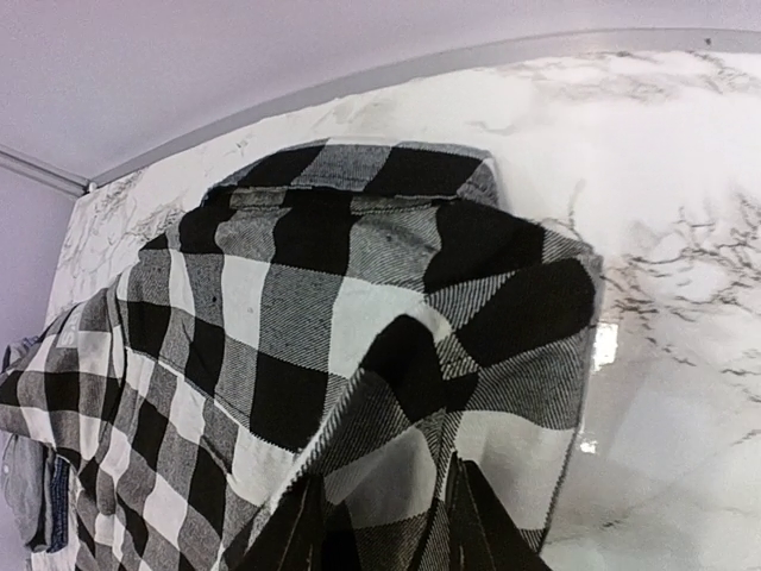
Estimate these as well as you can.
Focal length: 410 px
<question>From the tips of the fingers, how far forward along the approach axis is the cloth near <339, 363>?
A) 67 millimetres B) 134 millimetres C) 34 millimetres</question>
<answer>A)</answer>
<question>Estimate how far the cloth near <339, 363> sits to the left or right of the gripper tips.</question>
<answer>13 millimetres to the left</answer>
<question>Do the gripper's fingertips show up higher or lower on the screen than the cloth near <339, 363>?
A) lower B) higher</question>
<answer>A)</answer>
